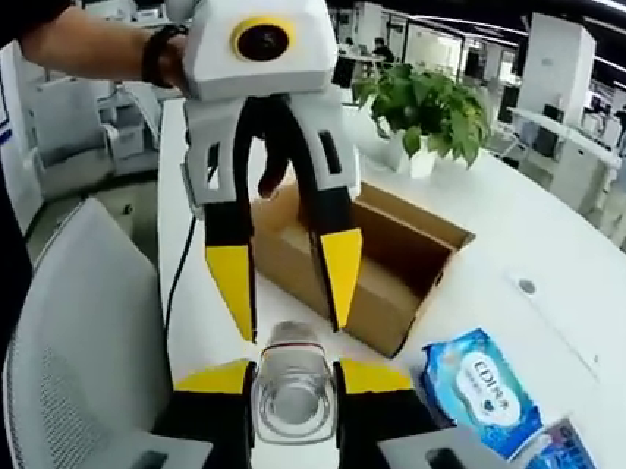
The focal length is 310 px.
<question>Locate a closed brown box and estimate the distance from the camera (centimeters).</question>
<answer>I can't answer that: there isn't a closed brown box in the photo.</answer>
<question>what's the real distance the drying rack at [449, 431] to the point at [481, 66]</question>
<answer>I don't see any drying rack in this image.</answer>
<question>The brown cardboard shoe box at [387, 267] — depth?</question>
<answer>approx. 50.1 cm</answer>
<question>Which is farther out, the point at [450, 159] or the point at [538, 327]?</question>
<answer>the point at [450, 159]</answer>
<question>Find the real distance, not the image one, between the point at [97, 434] and the point at [175, 331].</question>
<answer>approx. 18.7 cm</answer>
<question>How far is the potted plant from where the picture was taken?</question>
<answer>approx. 66.5 cm</answer>
